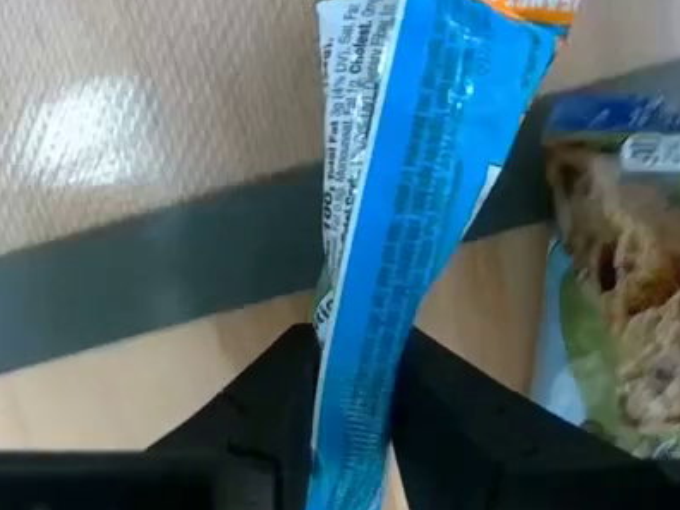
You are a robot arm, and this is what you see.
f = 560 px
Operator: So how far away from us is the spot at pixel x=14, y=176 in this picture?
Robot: 0.109 metres.
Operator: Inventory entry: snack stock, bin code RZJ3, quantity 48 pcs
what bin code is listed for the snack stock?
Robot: The listed bin code is RZJ3.
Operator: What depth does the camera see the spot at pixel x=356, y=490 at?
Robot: 0.096 metres.
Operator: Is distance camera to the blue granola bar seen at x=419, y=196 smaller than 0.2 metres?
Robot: Yes.
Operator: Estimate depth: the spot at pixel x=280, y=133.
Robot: 0.115 metres.
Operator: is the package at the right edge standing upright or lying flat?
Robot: It's lying flat on the surface.
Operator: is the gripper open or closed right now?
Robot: Closed on a wrapper
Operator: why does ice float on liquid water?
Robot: Ice is less dense than liquid water because water expands when it freezes.
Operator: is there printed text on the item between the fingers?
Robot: Yes, there is
